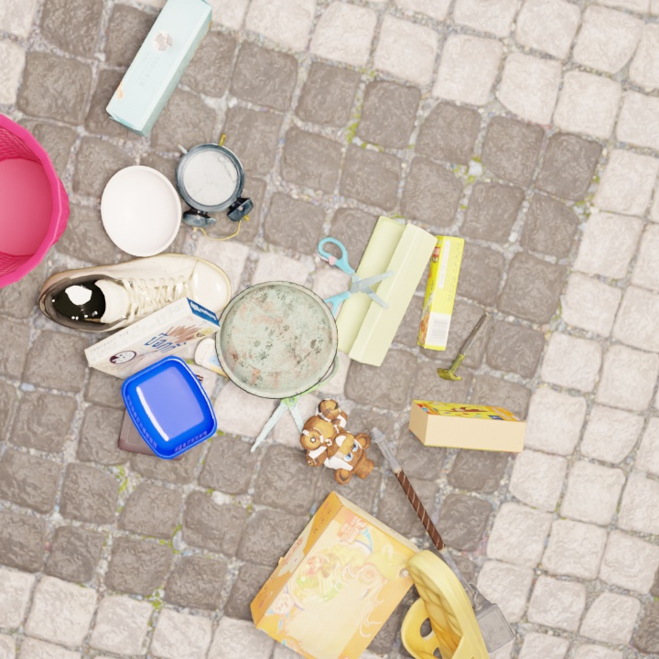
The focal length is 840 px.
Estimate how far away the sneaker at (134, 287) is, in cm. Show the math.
Opposite edges: (38, 307), (227, 275)
Actual size parallel to the image plane ≈ 23.7 cm
Size in the image = sqrt((227 - 38)^2 + (307 - 275)^2) = 192 px
Distance from the camera = focal length * actual size / size in the image = 840 * 23.7 / 192 = 103.7 cm
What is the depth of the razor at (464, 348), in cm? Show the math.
Opposite edges: (491, 312), (439, 376)
Actual size parallel to the image plane ≈ 10.9 cm
Size in the image = sqrt((491 - 439)^2 + (376 - 312)^2) = 82 px
Distance from the camera = focal length * actual size / size in the image = 840 * 10.9 / 82 = 111.7 cm
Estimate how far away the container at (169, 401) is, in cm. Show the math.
Opposite edges: (144, 367), (191, 448)
Actual size parallel to the image plane ≈ 11.8 cm
Size in the image = sqrt((191 - 144)^2 + (448 - 367)^2) = 94 px
Distance from the camera = focal length * actual size / size in the image = 840 * 11.8 / 94 = 105.4 cm
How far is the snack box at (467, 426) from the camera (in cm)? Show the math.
Opposite edges: (408, 422), (525, 431)
Actual size parallel to the image plane ≈ 15.2 cm
Size in the image = sqrt((525 - 408)^2 + (431 - 422)^2) = 117 px
Distance from the camera = focal length * actual size / size in the image = 840 * 15.2 / 117 = 109.1 cm
